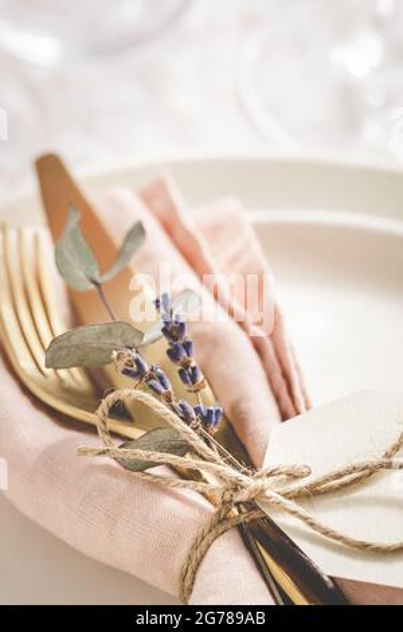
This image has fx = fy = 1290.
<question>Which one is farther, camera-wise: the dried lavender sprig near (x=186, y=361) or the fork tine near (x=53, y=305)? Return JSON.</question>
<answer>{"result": "fork tine"}</answer>
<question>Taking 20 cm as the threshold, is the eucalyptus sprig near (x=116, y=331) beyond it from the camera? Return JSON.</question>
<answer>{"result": true}</answer>
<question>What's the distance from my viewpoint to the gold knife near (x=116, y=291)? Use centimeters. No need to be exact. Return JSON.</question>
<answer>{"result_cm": 43}</answer>
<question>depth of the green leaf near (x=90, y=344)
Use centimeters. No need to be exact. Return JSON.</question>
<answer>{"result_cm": 38}</answer>
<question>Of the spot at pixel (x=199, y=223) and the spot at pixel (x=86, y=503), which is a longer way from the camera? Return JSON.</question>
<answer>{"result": "spot at pixel (x=199, y=223)"}</answer>
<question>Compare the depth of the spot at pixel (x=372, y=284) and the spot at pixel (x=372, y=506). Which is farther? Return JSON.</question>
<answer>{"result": "spot at pixel (x=372, y=284)"}</answer>
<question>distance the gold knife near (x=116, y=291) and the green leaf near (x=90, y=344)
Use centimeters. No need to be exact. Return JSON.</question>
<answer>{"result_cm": 6}</answer>
